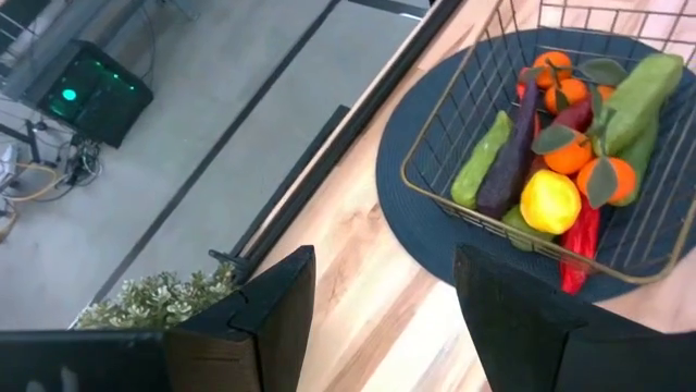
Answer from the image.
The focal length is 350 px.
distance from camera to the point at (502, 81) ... 49 cm
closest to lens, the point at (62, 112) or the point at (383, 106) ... the point at (383, 106)
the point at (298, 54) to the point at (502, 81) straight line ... 173 cm
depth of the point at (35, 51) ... 204 cm
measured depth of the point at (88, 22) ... 221 cm
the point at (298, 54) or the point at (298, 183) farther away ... the point at (298, 54)
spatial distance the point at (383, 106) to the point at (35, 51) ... 252 cm
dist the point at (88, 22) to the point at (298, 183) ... 255 cm
